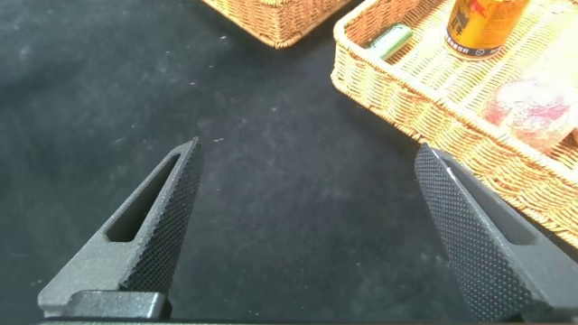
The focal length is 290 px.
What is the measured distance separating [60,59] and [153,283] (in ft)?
1.583

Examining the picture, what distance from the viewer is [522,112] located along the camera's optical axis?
0.780ft

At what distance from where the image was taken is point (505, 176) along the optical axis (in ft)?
0.823

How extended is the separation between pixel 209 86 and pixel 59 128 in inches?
7.51

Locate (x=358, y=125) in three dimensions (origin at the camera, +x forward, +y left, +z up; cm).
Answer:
(32.1, -7.9, 4.3)

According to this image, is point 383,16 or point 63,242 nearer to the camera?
point 63,242

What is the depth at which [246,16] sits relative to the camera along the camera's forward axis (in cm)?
38.8

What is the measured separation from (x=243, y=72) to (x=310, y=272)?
0.836 feet

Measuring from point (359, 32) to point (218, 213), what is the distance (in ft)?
0.819

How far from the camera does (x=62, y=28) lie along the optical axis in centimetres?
45.4

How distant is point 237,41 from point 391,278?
1.140 ft

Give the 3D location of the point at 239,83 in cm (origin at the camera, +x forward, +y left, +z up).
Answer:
(36.7, 5.9, 10.3)

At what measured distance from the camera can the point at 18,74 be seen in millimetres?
410

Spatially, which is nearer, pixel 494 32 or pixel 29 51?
pixel 494 32

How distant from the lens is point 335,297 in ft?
0.798

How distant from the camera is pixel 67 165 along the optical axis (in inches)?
13.01

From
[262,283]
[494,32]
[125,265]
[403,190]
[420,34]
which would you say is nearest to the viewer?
[125,265]

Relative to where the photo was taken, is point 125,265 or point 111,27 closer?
point 125,265

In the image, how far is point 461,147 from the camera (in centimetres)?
26.8

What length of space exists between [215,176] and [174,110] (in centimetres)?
11.0

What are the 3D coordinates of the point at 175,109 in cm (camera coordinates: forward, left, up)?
(35.6, 13.5, 6.8)

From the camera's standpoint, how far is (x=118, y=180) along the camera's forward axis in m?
0.316

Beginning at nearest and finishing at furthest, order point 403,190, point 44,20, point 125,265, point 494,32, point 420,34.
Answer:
point 125,265, point 403,190, point 494,32, point 420,34, point 44,20
